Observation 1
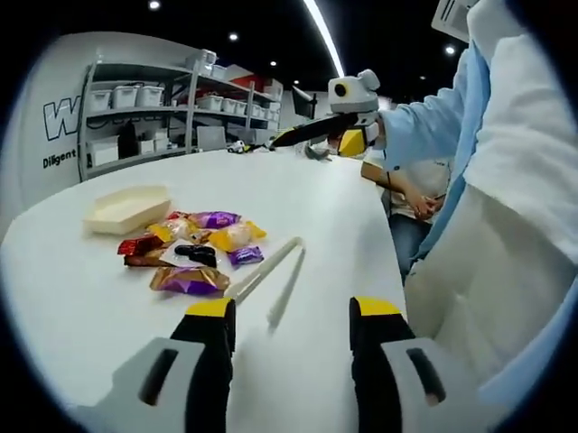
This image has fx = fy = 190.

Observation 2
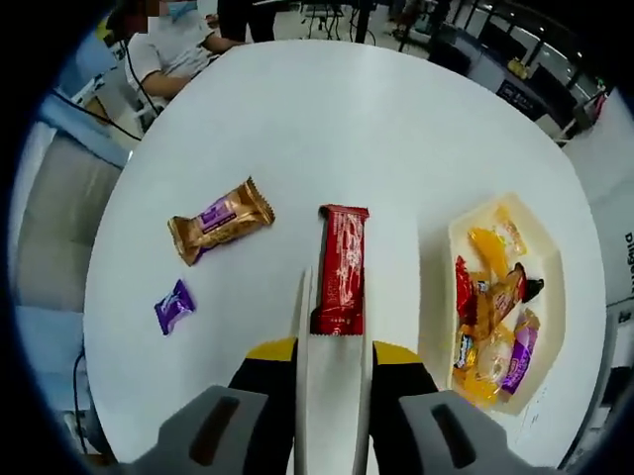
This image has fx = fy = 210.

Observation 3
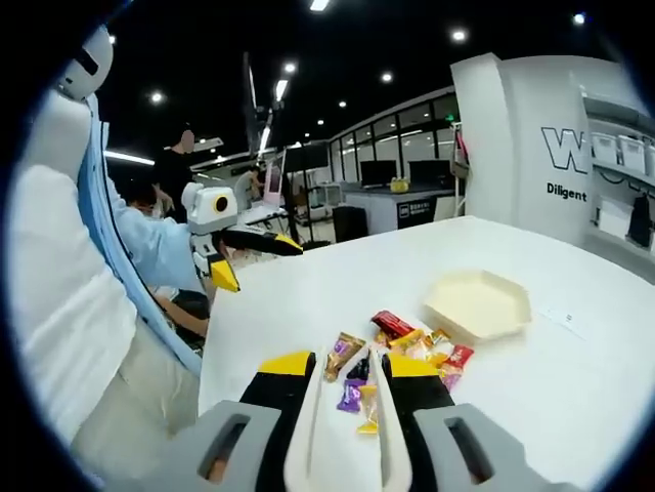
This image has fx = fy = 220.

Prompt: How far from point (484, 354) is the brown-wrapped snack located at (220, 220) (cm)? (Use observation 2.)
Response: They're about 21.8 cm apart.

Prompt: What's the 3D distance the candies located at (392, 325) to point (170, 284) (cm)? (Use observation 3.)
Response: 38.2 cm or so.

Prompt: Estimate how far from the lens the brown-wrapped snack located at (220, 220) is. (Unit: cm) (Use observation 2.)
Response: I'd estimate 13.1 cm.

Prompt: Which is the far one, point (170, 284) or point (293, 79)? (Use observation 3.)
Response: I'd go with point (293, 79).

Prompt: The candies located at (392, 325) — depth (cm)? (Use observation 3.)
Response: About 30.6 cm.

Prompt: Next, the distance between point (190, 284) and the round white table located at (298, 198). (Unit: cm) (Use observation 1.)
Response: Around 35.1 cm.

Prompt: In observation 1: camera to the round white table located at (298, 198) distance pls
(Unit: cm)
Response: Somewhere near 47.2 cm.

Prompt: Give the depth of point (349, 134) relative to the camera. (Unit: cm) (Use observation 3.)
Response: That's 544.6 cm.

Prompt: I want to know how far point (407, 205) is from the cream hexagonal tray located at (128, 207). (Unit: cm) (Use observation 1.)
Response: 106.8 cm

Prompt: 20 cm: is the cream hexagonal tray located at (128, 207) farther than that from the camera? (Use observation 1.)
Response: yes

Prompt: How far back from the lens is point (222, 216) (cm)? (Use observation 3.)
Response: 29.2 cm or so.

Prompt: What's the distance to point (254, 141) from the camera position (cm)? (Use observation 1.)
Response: It's 360.1 cm away.

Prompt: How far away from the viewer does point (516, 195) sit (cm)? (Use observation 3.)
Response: It's roughly 176.7 cm from the lens.

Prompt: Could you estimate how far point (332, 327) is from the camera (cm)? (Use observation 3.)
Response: Its depth is about 35.9 cm.

